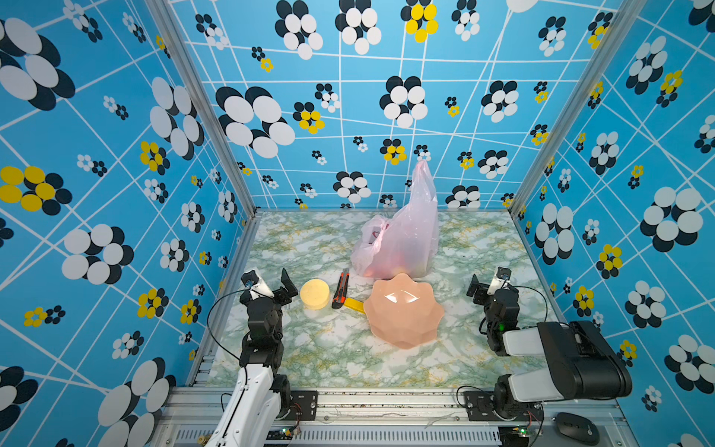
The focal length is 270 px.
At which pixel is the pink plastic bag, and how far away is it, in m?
(402, 243), 0.901 m
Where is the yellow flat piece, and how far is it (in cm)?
(352, 304), 93.8 cm
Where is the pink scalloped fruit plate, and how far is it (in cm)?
(402, 311), 92.7 cm
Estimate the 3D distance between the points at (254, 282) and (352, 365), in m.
0.390
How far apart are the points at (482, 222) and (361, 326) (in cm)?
69.2
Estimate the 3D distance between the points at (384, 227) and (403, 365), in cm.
43.9
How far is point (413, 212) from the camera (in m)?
0.870
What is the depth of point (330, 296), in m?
0.963
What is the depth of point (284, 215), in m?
1.220
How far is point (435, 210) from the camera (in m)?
0.865
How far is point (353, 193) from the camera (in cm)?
121.7
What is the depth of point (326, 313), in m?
0.929
